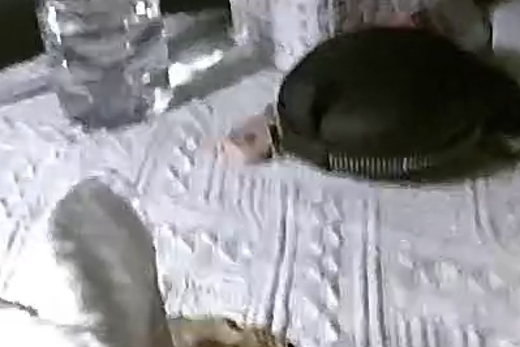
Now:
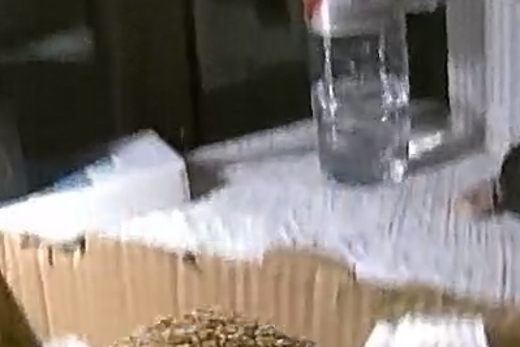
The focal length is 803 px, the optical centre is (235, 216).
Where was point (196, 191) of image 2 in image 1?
out of view
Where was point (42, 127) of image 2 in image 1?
out of view
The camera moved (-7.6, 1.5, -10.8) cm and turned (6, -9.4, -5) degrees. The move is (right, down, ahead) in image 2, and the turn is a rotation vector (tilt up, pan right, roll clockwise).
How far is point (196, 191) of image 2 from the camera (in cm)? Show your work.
In image 1: out of view, so can't triangulate
Depth: about 52.5 cm
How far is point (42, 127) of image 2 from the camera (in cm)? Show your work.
In image 1: out of view, so can't triangulate
Depth: about 60.9 cm
